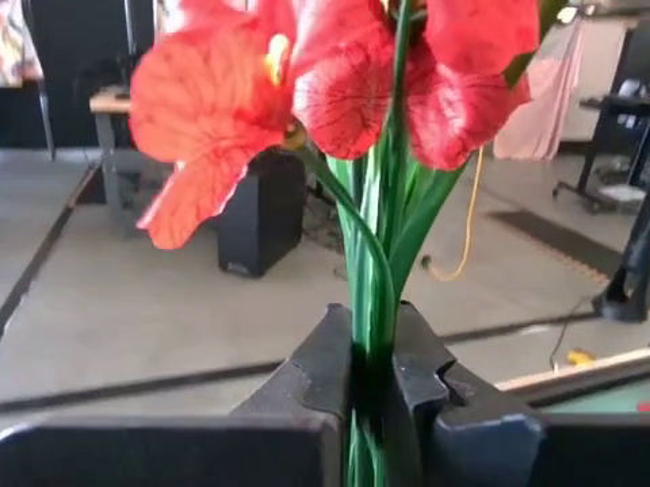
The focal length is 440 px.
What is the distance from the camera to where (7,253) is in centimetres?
240.2

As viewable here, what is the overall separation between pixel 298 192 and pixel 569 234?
81.23 inches

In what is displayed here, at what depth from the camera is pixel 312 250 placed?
2.729 metres

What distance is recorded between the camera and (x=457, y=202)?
374.2 centimetres

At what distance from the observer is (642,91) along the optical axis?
3511 millimetres

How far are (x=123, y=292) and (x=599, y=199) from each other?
12.326 feet

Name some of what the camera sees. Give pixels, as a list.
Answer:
- bloom [328,75]

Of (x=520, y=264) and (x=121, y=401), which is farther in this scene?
(x=520, y=264)

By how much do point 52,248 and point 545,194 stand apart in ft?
13.295

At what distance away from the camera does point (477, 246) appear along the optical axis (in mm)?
2956

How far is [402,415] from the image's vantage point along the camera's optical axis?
0.068 meters

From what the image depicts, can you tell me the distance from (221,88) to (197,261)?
2.500m

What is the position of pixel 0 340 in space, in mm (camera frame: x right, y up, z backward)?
(-1312, -392, -1731)

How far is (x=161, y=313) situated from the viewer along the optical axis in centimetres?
198.5

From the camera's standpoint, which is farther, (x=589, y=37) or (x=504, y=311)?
(x=589, y=37)

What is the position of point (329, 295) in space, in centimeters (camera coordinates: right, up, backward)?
(2.3, -26.6, -224.0)

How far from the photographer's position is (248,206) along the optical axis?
2.210 meters

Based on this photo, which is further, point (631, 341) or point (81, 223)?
point (81, 223)
